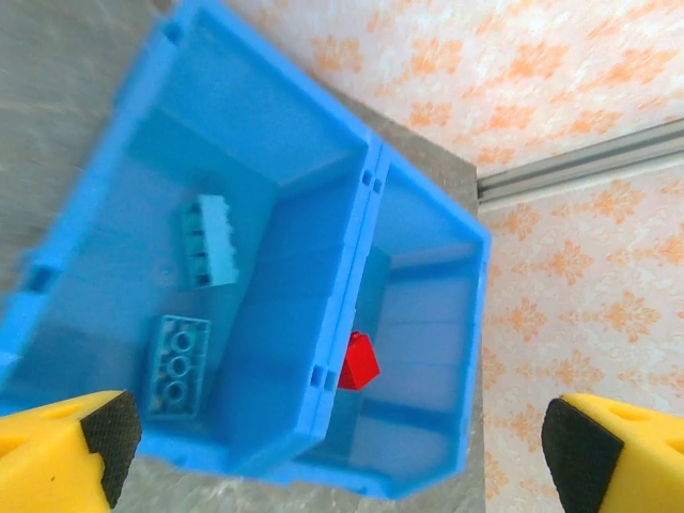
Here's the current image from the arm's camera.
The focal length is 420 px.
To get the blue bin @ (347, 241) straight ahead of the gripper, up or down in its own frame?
down
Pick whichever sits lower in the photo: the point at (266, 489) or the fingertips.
the point at (266, 489)
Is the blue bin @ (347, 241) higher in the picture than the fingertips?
yes
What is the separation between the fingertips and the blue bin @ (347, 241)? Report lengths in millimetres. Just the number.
181
